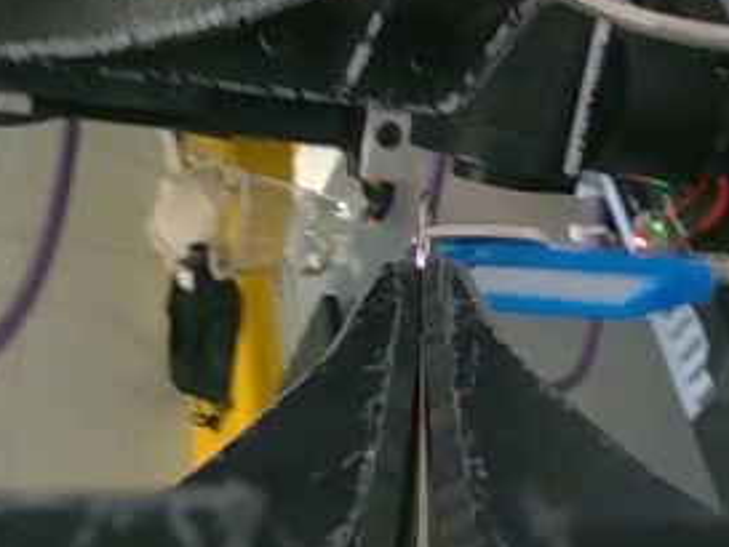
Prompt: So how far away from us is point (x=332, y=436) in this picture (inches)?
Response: 3.5

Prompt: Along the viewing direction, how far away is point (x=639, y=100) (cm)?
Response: 46.9

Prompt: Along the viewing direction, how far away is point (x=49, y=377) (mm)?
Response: 2849

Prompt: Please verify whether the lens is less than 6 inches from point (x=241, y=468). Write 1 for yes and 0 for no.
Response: 1

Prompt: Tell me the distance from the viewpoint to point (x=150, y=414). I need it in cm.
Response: 287.4

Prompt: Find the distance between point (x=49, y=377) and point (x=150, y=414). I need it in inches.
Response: 10.1

